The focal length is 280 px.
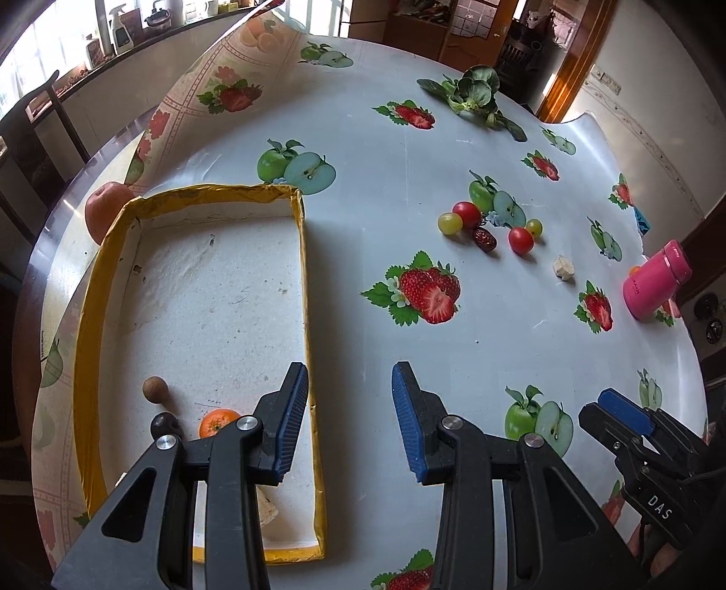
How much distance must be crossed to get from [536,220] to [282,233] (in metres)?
0.30

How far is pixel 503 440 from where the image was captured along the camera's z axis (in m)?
0.07

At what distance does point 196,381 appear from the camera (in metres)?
0.19

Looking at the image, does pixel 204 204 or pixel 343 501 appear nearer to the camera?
pixel 343 501

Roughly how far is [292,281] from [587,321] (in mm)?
338

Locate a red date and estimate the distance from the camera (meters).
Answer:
(483, 238), 0.266 meters

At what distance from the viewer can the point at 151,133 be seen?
0.24 m

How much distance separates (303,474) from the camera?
166 millimetres

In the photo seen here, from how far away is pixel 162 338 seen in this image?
0.646ft

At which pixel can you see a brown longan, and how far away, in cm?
(154, 389), 16.1 cm

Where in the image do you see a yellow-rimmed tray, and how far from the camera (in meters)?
[303,282], 0.188 meters

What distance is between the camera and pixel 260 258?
23.8 cm

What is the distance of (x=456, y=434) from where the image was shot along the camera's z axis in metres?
0.07

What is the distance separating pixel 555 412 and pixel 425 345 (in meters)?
0.15

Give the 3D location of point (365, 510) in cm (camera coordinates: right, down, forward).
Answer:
(1.2, 15.3, 15.8)

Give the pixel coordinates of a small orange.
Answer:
[635,269]

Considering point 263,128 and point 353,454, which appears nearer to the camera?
point 353,454

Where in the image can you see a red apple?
(107, 210)

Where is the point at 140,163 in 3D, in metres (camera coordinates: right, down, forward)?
(-0.265, -0.171, 0.250)

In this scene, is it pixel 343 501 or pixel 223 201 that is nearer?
pixel 343 501

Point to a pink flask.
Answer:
(657, 280)

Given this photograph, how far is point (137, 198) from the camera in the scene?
20.1 centimetres

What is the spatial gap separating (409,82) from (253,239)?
373 mm
